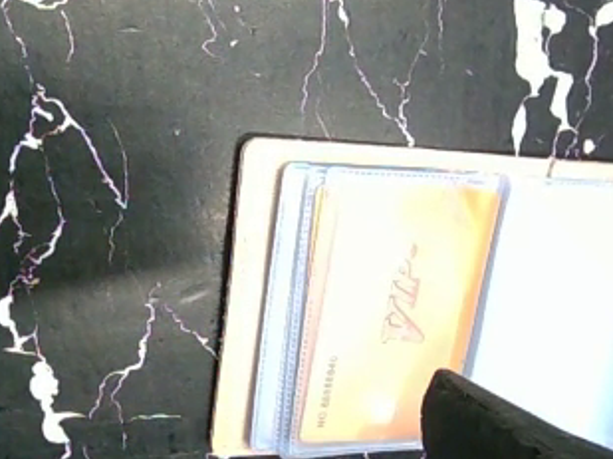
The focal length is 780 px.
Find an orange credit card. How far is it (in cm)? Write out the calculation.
Location: (399, 251)
Opposite edges: (386, 439), (409, 180)
Apparent size = √((409 - 386)² + (439 - 180)²) = 260 px
Actual size ≈ 8.7 cm
Distance from the camera = focal length × actual size / apparent size = 780 × 8.7 / 260 = 26.1 cm
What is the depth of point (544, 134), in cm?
24.8
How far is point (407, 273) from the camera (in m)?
0.24
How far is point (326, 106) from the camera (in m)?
0.23
